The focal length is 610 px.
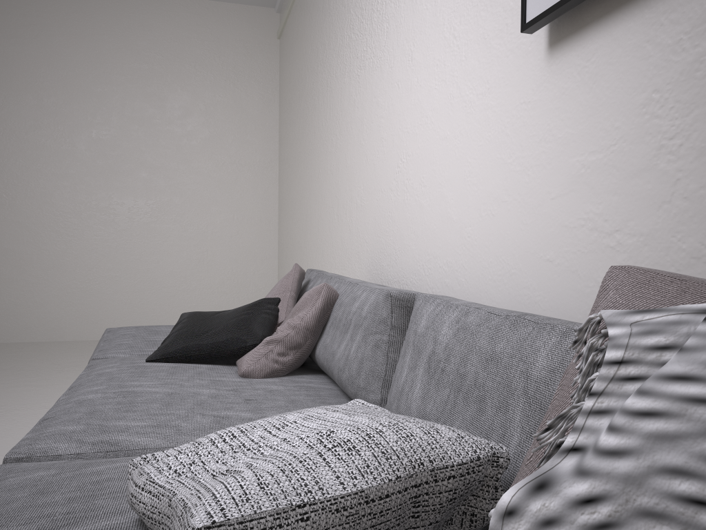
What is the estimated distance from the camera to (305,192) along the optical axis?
4.54 m

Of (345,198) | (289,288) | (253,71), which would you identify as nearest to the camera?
(289,288)

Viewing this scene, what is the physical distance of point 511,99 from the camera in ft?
5.18

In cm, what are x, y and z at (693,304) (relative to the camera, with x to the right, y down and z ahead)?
(24, 3, 46)

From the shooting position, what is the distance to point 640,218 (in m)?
1.12

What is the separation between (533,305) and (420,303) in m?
0.30

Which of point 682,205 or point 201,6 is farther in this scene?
point 201,6

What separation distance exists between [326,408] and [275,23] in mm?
5793

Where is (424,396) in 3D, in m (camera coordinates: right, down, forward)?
(0.09, 0.24, 1.13)

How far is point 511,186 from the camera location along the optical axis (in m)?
1.58

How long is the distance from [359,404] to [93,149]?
5.35 metres

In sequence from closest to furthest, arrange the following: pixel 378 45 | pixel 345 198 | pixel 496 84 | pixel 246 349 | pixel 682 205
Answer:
pixel 682 205 → pixel 496 84 → pixel 246 349 → pixel 378 45 → pixel 345 198

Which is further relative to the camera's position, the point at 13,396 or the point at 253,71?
the point at 253,71

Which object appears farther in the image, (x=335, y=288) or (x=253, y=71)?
(x=253, y=71)

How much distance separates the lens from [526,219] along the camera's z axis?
150cm

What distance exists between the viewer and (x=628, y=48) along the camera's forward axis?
1150mm

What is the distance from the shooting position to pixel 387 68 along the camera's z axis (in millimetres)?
2610

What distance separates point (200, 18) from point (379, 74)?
12.5 feet

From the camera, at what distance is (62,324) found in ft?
18.1

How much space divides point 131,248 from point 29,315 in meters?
1.04

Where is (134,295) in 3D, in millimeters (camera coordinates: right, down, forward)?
(-2270, 274, 5699)

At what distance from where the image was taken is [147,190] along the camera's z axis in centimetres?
571

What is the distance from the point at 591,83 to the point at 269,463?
3.28 feet
